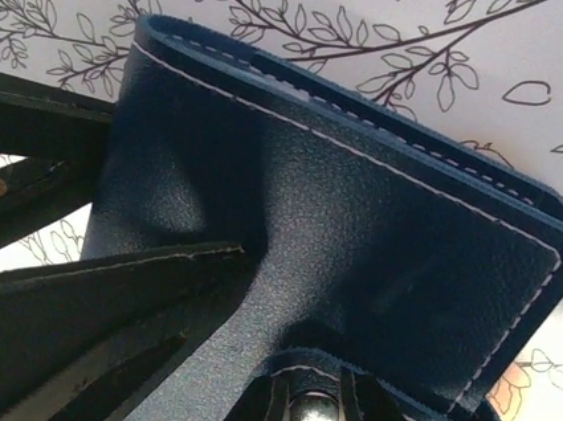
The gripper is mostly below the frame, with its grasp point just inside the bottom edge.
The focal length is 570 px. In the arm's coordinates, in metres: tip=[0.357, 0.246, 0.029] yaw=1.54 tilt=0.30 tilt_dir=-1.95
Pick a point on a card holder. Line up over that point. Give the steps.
Card holder: at (413, 245)
Going straight down, the gripper lands at: (321, 404)
Error right in the picture ~ 0.014 m
Error up in the picture ~ 0.029 m
Picture right, in the arm's axes = (cos(yaw), sin(yaw)) = (cos(1.54), sin(1.54)) = (0.031, 1.000)
Picture up, in the arm's axes = (-sin(yaw), cos(yaw)) = (-1.000, 0.031)
Move = error right * picture right + error up * picture up = 0.014 * (0.031, 1.000) + 0.029 * (-1.000, 0.031) = (-0.029, 0.015) m
Target = tip + move = (0.357, 0.246) + (-0.029, 0.015) = (0.328, 0.261) m
Length of the move = sqrt((-0.029)**2 + 0.015**2) = 0.033 m
Lined up before moving (within 0.02 m)? 0.033 >= 0.02, so no
